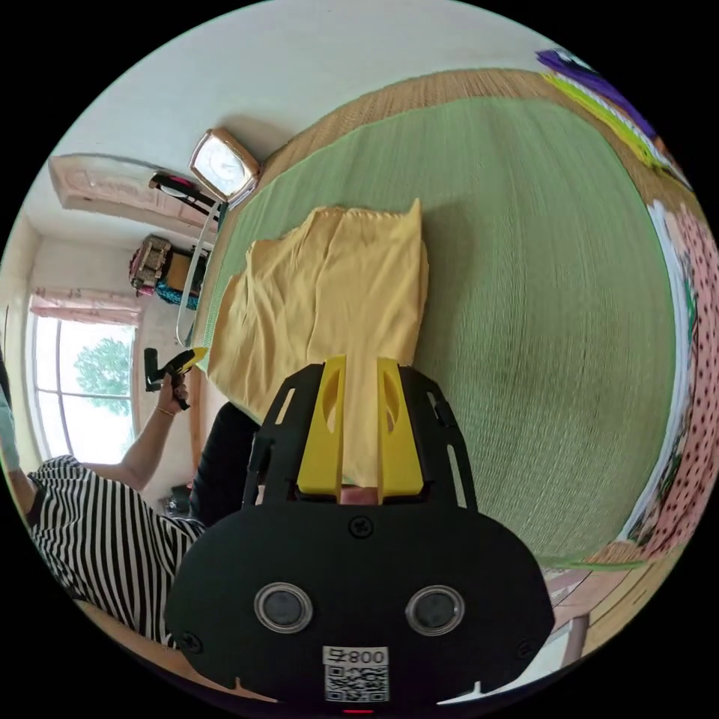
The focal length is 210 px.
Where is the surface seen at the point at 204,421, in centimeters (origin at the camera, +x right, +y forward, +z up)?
(-230.7, 252.3, -80.5)

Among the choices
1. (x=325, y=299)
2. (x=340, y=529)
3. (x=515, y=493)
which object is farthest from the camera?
(x=325, y=299)

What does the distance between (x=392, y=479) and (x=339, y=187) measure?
46.6cm

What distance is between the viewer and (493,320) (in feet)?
0.585

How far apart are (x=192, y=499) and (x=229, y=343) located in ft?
1.403

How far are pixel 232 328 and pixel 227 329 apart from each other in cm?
3.9

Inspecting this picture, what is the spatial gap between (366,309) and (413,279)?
68 mm

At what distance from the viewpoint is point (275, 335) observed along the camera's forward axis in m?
0.358

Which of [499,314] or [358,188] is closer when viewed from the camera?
[499,314]

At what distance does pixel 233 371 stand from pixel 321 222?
0.376 metres

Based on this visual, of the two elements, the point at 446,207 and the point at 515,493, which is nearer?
the point at 515,493

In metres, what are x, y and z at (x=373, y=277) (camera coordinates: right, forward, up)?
(0.015, 0.246, 0.110)

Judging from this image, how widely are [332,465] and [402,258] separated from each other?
0.736ft

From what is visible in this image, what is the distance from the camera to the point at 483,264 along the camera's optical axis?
184mm

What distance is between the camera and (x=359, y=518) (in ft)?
0.153

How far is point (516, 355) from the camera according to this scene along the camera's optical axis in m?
0.164

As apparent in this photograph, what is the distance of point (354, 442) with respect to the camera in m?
0.239

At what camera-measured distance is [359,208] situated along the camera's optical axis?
11.32 inches

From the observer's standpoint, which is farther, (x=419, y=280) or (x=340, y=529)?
(x=419, y=280)

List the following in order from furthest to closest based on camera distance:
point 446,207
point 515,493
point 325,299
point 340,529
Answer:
point 325,299, point 446,207, point 515,493, point 340,529

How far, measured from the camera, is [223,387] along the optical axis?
1.549ft

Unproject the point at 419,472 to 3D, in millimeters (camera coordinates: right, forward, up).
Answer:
(19, 63, -35)

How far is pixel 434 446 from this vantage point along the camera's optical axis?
0.234ft
